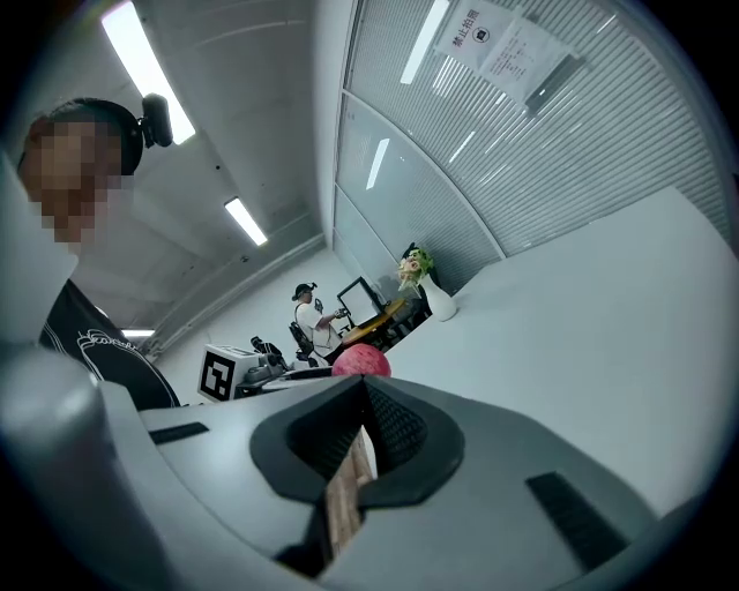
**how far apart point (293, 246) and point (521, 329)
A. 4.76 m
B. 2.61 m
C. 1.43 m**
A

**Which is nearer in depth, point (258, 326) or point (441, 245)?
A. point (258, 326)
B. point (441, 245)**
B

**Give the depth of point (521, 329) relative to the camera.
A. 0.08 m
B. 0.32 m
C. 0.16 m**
B

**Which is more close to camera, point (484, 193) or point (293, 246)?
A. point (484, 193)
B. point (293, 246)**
A

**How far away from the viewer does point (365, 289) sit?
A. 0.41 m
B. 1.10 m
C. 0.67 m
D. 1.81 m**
D

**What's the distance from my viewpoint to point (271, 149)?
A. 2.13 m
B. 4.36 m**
A

